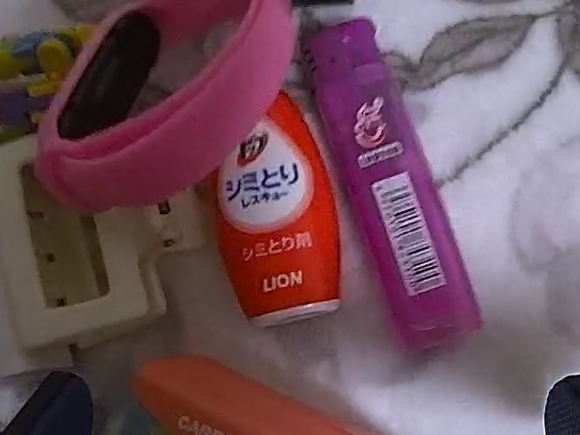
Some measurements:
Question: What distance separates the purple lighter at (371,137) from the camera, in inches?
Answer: 4.8 inches.

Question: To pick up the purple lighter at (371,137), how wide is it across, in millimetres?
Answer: Approximately 20 millimetres.

